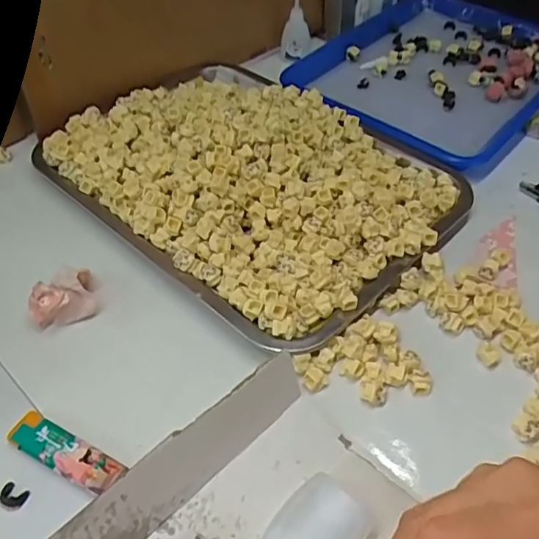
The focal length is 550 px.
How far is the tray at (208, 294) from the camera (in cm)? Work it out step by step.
Endpoints: (38, 141), (303, 352)
Physical size ≈ 29.9 cm
Apparent size = √((303 − 38)² + (352 − 141)²) = 339 px
Depth = focal length × physical size / apparent size = 550 × 29.9 / 339 = 48.5 cm
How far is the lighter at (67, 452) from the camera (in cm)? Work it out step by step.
Endpoints: (16, 423), (113, 483)
Physical size ≈ 7.0 cm
Apparent size = √((113 − 16)² + (483 − 423)²) = 114 px
Depth = focal length × physical size / apparent size = 550 × 7.0 / 114 = 33.8 cm
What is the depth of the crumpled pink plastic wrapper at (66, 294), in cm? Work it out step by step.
Endpoints: (28, 301), (96, 301)
Physical size ≈ 5.0 cm
Apparent size = 96 − 28 = 68 px
Depth = focal length × physical size / apparent size = 550 × 5.0 / 68 = 40.4 cm
